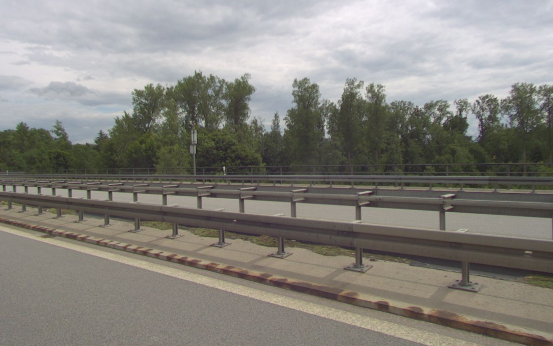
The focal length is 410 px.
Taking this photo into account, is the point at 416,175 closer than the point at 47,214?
No

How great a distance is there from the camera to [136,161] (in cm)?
7307

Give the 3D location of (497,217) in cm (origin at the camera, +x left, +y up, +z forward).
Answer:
(-454, -88, 872)

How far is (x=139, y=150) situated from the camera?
73.7 m

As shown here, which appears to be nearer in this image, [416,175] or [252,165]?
[416,175]

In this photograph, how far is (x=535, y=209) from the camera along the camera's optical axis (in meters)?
5.64

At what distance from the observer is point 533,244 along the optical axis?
407 centimetres

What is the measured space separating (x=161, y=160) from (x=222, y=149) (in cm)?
1087

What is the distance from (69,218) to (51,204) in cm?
59

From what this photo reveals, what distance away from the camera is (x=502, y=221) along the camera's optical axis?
7.97m

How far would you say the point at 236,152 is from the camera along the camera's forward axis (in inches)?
2824

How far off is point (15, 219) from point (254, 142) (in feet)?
218

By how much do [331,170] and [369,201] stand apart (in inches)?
653

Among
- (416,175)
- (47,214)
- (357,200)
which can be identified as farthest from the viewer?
(416,175)

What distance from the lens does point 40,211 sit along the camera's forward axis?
12.3 meters

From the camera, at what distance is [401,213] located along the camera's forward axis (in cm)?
955

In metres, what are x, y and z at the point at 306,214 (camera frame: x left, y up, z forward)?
(-0.66, -0.89, 9.11)

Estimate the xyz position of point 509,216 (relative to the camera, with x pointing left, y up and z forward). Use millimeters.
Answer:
(-4660, -850, 8479)

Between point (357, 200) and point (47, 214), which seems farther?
point (47, 214)

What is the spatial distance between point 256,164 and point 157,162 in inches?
685

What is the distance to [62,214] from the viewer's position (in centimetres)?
1155

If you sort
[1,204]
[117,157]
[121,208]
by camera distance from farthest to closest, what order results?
[117,157], [1,204], [121,208]

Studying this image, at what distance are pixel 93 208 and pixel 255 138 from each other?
70602 millimetres
